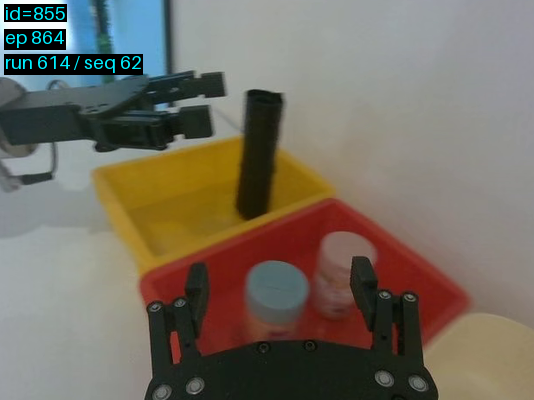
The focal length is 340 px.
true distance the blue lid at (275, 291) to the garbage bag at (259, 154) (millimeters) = 167
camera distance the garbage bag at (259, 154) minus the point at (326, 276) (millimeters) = 70
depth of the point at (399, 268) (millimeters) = 347
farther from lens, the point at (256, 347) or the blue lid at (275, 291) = blue lid at (275, 291)
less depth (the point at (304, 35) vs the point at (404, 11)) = point at (404, 11)
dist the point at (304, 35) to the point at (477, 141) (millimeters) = 261
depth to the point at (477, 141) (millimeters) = 315
